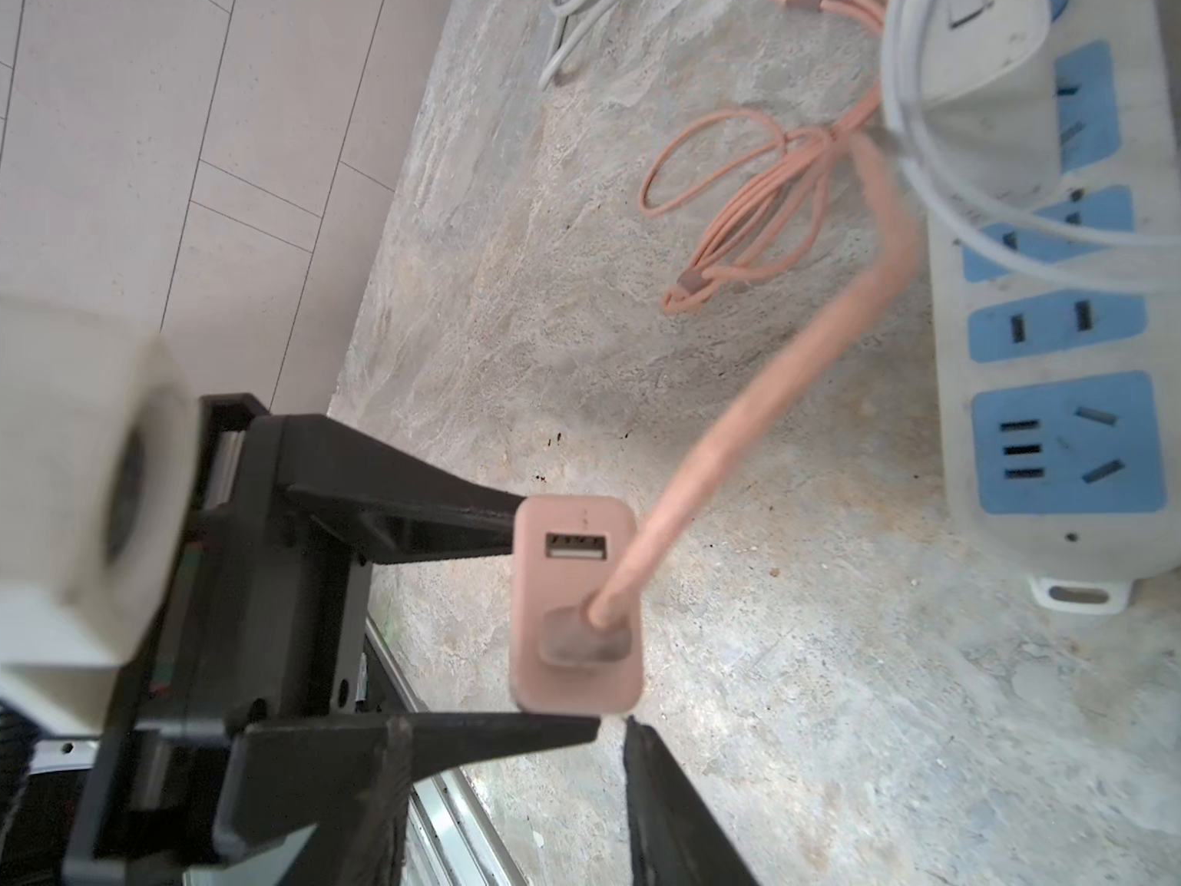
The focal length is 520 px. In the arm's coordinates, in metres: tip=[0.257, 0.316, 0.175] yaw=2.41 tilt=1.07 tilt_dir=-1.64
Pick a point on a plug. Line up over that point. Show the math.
Plug: pixel (574, 663)
Going straight down, the gripper lands at: (822, 687)
Error right in the picture ≈ 0.011 m (measured parallel to the ground, though from here the point appears left of the landing spot)
Error up in the picture ≈ 0.015 m
Picture right, in the arm's axes = (cos(yaw), sin(yaw)) = (cos(2.41), sin(2.41)) = (-0.744, 0.668)
Picture up, in the arm's axes = (-sin(yaw), cos(yaw)) = (-0.668, -0.744)
Move = error right * picture right + error up * picture up = 0.011 * (-0.744, 0.668) + 0.015 * (-0.668, -0.744) = (-0.018, -0.004) m
Goal = tip + move = (0.257, 0.316) + (-0.018, -0.004) = (0.239, 0.312) m
Distance to move = sqrt((-0.018)^2 + (-0.004)^2) = 0.018 m
Lined up before moving (within 0.02 m)? 0.018 < 0.02, so yes
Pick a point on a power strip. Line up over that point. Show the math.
Power strip: pixel (1086, 481)
Going straight down, the gripper lands at: (822, 687)
Error right in the picture ≈ 0.082 m
Error up in the picture ≈ 0.055 m
Picture right, in the arm's axes = (cos(yaw), sin(yaw)) = (cos(2.41), sin(2.41)) = (-0.744, 0.668)
Picture up, in the arm's axes = (-sin(yaw), cos(yaw)) = (-0.668, -0.744)
Move = error right * picture right + error up * picture up = 0.082 * (-0.744, 0.668) + 0.055 * (-0.668, -0.744) = (-0.098, 0.014) m
Goal = tip + move = (0.257, 0.316) + (-0.098, 0.014) = (0.159, 0.330) m
Distance to move = sqrt((-0.098)^2 + 0.014^2) = 0.099 m
Lined up before moving (within 0.02 m)? 0.099 >= 0.02, so no
